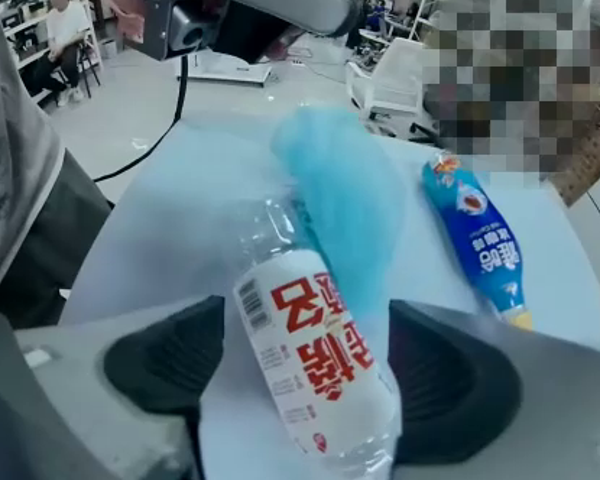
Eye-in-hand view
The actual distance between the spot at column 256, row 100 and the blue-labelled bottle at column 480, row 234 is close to 218 cm.
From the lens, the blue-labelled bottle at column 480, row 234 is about 19 cm away.
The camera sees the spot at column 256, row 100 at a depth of 180 cm.
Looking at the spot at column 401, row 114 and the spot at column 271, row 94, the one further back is the spot at column 271, row 94.
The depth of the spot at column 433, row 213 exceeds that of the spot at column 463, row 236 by 6 cm.
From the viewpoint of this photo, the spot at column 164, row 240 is 21 cm away.
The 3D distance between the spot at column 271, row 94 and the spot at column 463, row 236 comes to 229 cm.
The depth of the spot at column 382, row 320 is 20 cm.
